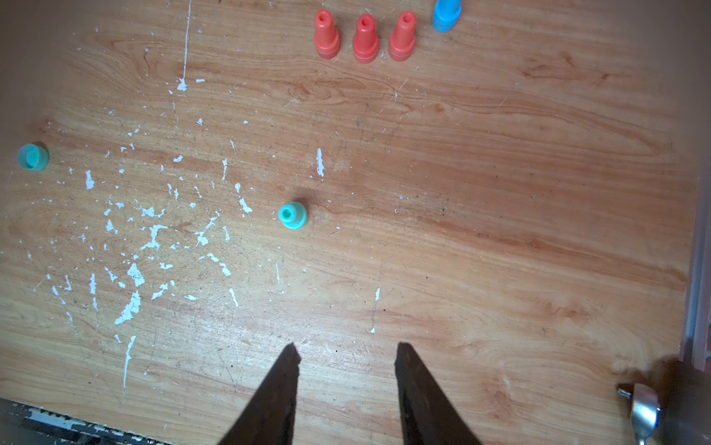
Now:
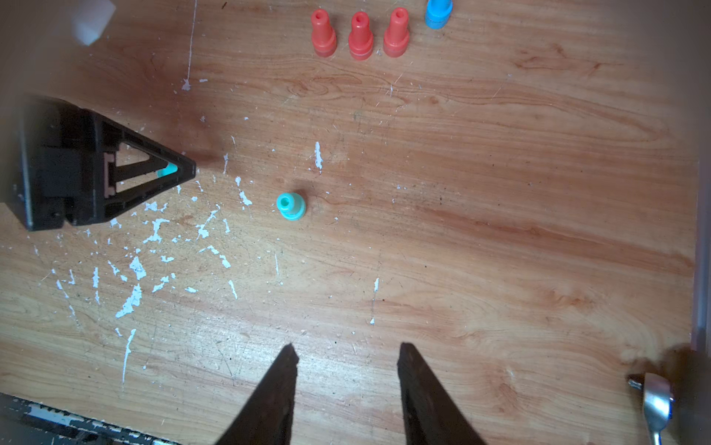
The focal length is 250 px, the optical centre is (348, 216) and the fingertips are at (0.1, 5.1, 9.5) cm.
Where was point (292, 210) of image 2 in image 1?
[294, 221]
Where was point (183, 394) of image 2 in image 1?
[184, 400]
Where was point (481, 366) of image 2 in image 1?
[478, 375]
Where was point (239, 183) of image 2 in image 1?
[239, 190]
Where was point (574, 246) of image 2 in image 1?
[573, 260]
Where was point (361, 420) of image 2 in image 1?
[360, 425]
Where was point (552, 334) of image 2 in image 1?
[547, 344]
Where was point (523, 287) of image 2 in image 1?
[521, 299]
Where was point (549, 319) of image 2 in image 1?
[545, 330]
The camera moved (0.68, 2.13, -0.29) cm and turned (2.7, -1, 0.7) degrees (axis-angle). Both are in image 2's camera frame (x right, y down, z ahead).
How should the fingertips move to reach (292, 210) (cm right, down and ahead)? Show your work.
In image 1: (294, 221)
Lens distortion: small
With the camera's turn undone = (294, 221) rotated by (-2.7, 1, -0.7) degrees = (299, 233)
Disparity in y = 233 − 210 = 23 px
Pixels from centre = 233 − 216 = 17 px
Depth = (focal length × move down − pixels from centre × move ahead) ÷ disparity = (250 × 2.13 − 17 × (-0.29)) ÷ 23 = (532.5 − (-4.93)) ÷ 23 = 537.43 ÷ 23 = 23.4 cm
Right of the camera = (x − centre x) × depth ÷ focal length = (292 − 348) × 23.4 ÷ 250 = -5.2 cm
Down from the camera = (y − centre y) × depth ÷ focal length = (210 − 216) × 23.4 ÷ 250 = -0.6 cm
From the fingertips = (right, down, depth) − fingertips = (-5.2, -0.6, 23.4) − (0.1, 5.1, 9.5) = (-5.3, -5.7, 13.9) cm
Would the fingertips close on that exact spot? no
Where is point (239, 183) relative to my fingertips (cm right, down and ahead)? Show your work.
In image 1: (239, 190)
Lens distortion: small
With the camera's turn undone = (239, 190) rotated by (-2.7, 1, -0.7) degrees = (244, 203)
Disparity in y = 203 − 183 = 20 px
Pixels from centre = 203 − 216 = -13 px
Depth = (focal length × move down − pixels from centre × move ahead) ÷ disparity = (250 × 2.13 − (-13) × (-0.29)) ÷ 20 = (532.5 − 3.77) ÷ 20 = 528.73 ÷ 20 = 26.4 cm
Right of the camera ≈ -11.5 cm
Down from the camera ≈ -3.3 cm
From the fingertips = (right, down, depth) − fingertips = (-11.5, -3.3, 26.4) − (0.1, 5.1, 9.5) = (-11.6, -8.4, 16.9) cm
Would the fingertips close on that exact spot? no
